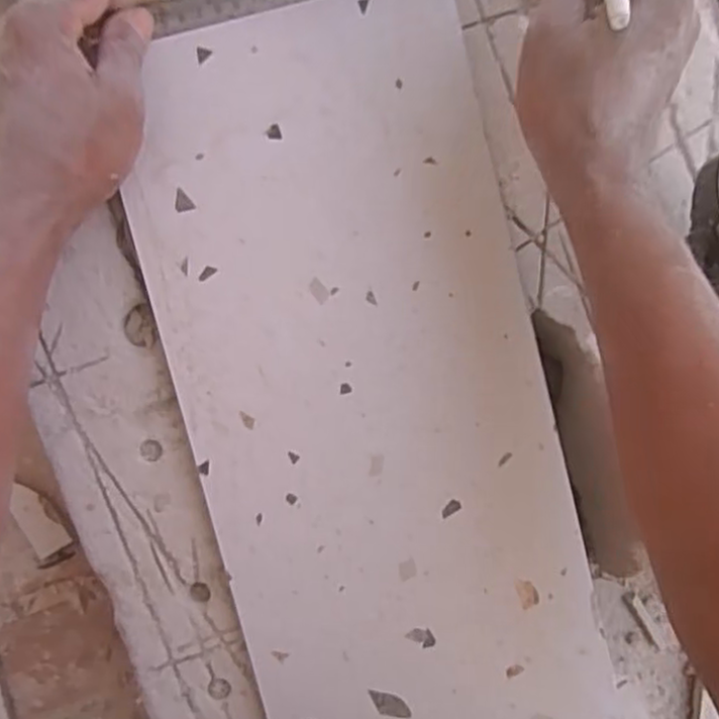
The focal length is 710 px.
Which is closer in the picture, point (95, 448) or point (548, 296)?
point (95, 448)

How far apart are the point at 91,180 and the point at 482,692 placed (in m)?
0.352

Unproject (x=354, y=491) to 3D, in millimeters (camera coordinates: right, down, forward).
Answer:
(-3, 76, 403)

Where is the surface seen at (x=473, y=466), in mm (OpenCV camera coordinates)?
(66, 63, 411)

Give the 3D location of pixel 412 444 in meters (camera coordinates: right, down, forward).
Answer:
(0.030, 0.050, 0.407)

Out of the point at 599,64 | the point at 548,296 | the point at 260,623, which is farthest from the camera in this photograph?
the point at 548,296

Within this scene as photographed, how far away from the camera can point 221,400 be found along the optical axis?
0.393 meters

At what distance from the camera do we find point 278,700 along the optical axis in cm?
39.0

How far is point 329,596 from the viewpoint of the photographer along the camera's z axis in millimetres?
396

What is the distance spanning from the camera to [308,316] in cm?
40.2

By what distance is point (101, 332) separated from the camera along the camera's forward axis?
39.7 cm

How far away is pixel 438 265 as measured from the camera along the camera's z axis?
415 millimetres

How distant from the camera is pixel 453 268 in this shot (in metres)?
0.416

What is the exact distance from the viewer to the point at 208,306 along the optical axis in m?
0.395

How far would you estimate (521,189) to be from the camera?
1.425ft

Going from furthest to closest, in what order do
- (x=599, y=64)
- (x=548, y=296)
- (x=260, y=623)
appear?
(x=548, y=296), (x=260, y=623), (x=599, y=64)

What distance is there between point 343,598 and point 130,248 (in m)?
0.230

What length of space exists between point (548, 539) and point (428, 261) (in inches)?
6.99

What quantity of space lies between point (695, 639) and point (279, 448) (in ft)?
0.743

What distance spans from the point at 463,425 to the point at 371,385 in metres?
0.058

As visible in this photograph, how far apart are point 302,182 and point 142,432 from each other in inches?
6.54

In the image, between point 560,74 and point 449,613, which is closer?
point 560,74

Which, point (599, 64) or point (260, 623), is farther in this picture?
point (260, 623)
